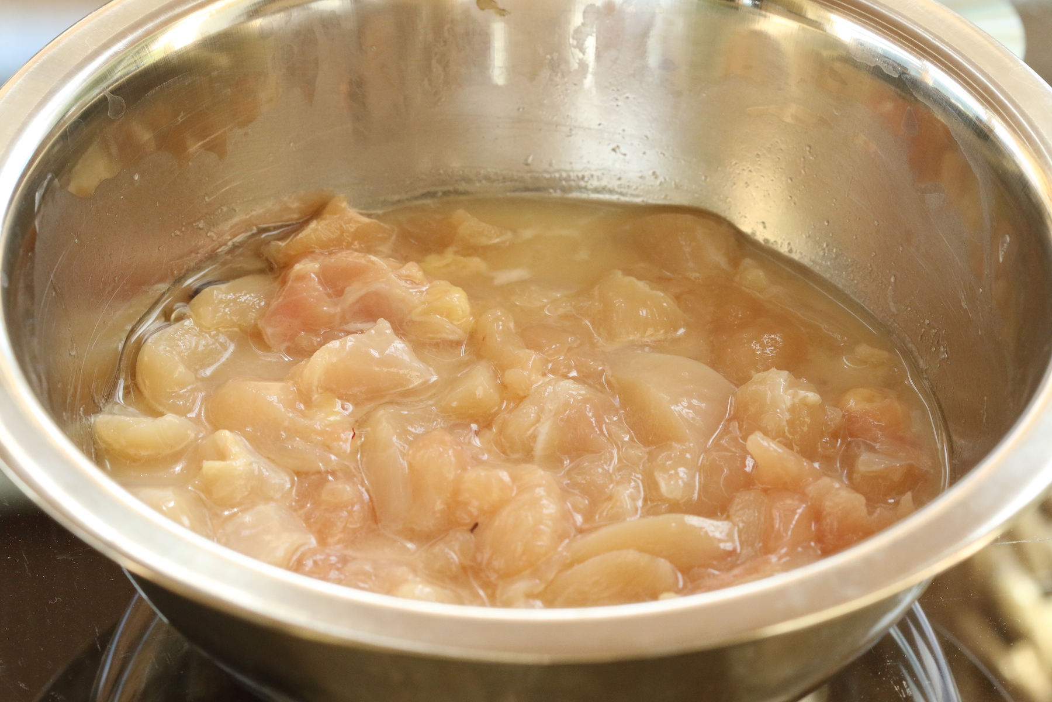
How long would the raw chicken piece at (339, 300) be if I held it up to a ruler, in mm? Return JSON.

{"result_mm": 42}

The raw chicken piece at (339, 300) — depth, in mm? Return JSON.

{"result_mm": 377}

